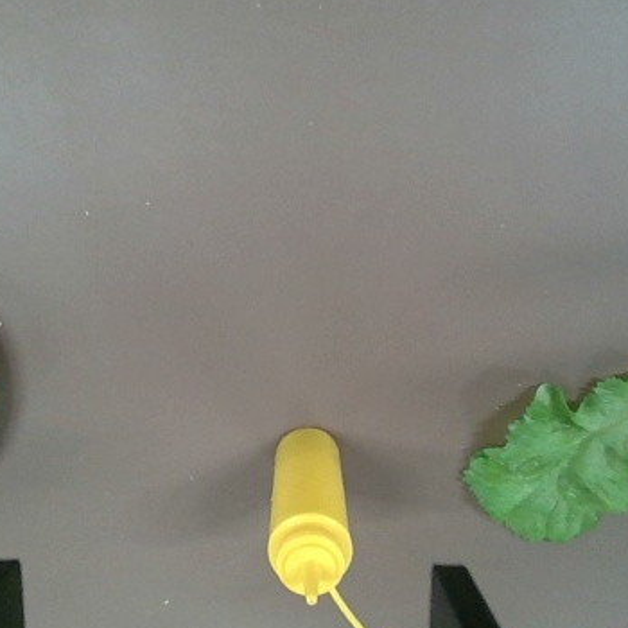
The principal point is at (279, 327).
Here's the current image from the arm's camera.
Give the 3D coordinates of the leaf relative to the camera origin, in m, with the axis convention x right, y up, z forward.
[0.209, -0.104, 0.507]
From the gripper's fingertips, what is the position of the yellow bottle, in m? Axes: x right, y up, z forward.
[0.029, -0.060, 0.210]
